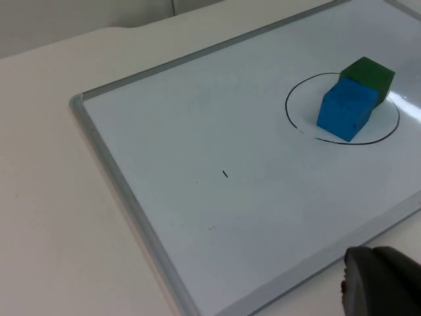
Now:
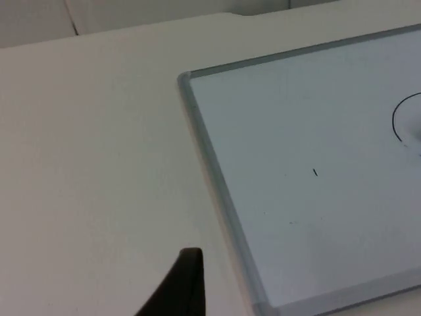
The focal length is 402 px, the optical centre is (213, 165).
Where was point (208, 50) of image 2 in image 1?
[97, 68]
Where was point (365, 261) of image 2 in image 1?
[284, 250]
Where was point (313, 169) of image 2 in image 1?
[222, 171]
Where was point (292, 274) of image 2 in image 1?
[219, 279]
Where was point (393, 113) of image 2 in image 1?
[286, 103]
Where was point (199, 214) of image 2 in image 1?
[116, 241]
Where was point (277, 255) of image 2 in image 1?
[202, 264]
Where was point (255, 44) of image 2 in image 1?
[145, 55]
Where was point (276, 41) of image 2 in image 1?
[166, 50]
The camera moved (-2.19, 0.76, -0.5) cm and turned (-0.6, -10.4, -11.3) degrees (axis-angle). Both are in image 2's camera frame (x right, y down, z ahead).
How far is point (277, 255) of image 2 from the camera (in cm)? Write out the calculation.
Same point in image 1: (202, 264)
Lens distortion: small
Without the rotation = (202, 264) rotated by (0.6, 10.4, 11.3) degrees = (256, 263)
Shift in x = 256 - 277 = -21 px
Pixels from centre = 256 - 213 = 43 px
Depth = (focal length * move right - pixels from centre * move ahead) / shift = (402 * (-2.19) - 43 * (-0.5)) / (-21) = (-880.38 - (-21.5)) / (-21) = -858.88 / (-21) = 40.9 cm
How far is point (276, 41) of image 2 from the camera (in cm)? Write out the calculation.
Same point in image 1: (166, 50)
Lens distortion: small
Without the rotation = (166, 50) rotated by (0.6, 10.4, 11.3) degrees = (263, 46)
Shift in x = 263 - 276 = -13 px
Pixels from centre = 263 - 213 = 50 px
Depth = (focal length * move right - pixels from centre * move ahead) / shift = (402 * (-2.19) - 50 * (-0.5)) / (-13) = (-880.38 - (-25)) / (-13) = -855.38 / (-13) = 65.8 cm
